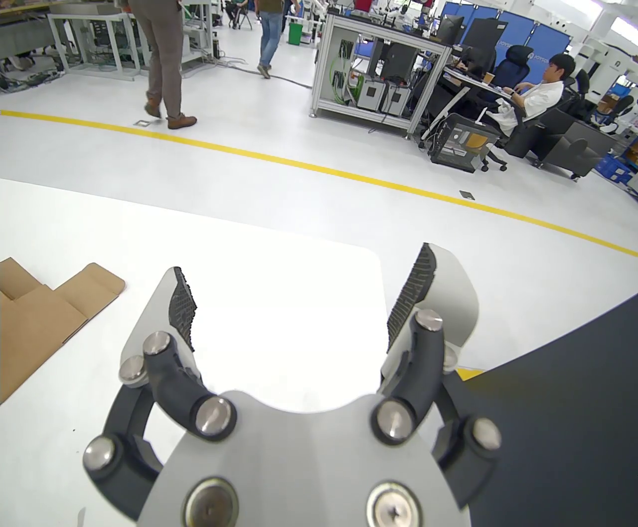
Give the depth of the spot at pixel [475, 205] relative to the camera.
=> 6.6 feet
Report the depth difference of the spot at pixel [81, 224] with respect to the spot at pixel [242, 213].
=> -3.5 feet
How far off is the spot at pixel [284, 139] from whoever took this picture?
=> 7.2 feet
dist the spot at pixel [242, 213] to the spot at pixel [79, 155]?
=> 4.3 feet
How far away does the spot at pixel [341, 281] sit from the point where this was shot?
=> 1.3 feet
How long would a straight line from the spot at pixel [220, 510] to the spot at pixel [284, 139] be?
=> 8.0 feet
